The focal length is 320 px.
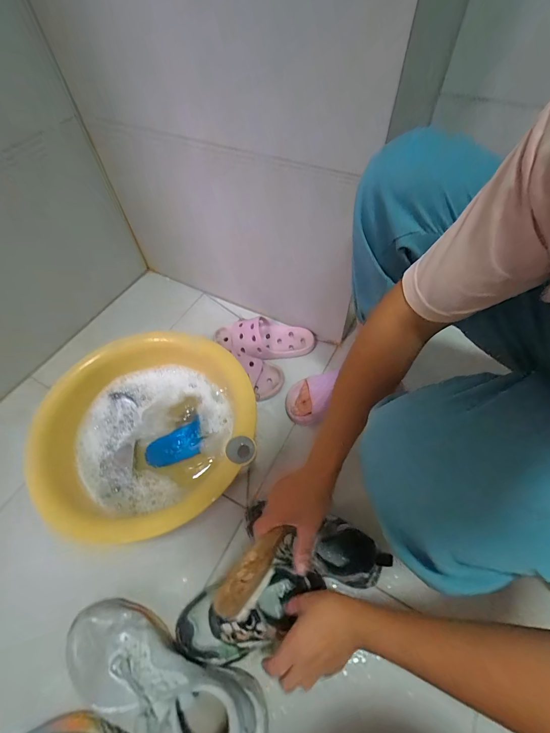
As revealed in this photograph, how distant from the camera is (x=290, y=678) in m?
0.359

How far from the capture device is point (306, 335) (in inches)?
30.42

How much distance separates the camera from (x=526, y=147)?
0.706 ft

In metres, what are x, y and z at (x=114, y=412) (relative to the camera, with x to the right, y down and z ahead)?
(-0.311, 0.089, 0.613)

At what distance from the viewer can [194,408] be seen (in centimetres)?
61.4

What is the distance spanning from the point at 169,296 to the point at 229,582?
67.9 cm

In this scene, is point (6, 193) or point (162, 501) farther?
point (6, 193)

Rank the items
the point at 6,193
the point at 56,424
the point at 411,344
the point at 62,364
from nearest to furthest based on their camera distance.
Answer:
the point at 411,344 → the point at 56,424 → the point at 6,193 → the point at 62,364

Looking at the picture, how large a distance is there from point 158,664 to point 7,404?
58.4 cm

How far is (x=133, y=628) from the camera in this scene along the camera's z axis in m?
0.435

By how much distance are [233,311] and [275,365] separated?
8.17 inches

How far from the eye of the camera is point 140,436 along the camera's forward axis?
59.1 cm

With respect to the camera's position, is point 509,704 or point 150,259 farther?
point 150,259

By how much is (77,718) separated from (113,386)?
0.479 m

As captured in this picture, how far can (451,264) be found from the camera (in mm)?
282

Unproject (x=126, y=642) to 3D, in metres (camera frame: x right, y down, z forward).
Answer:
(-0.201, 0.374, 0.429)

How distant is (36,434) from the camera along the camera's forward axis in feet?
1.582

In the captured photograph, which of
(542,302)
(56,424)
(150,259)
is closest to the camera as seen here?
(542,302)

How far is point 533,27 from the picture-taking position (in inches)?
19.99

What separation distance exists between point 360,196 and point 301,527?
41.5 cm

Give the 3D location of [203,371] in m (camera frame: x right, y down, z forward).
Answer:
(-0.143, 0.011, 0.635)

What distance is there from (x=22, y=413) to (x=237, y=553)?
0.554 meters
